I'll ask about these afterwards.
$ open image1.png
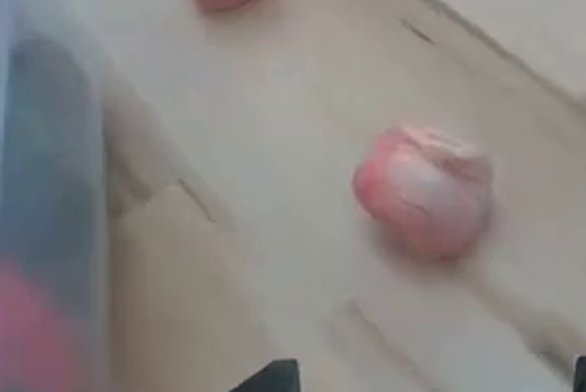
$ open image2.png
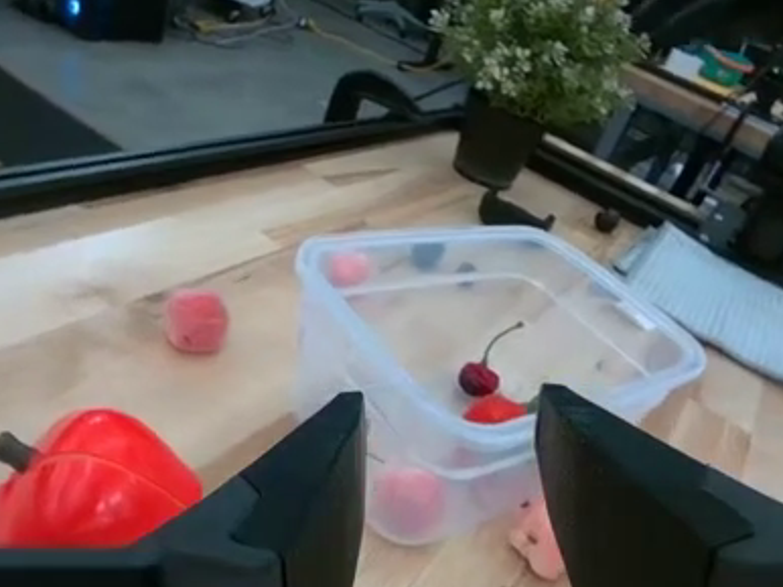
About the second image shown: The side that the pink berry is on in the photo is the left.
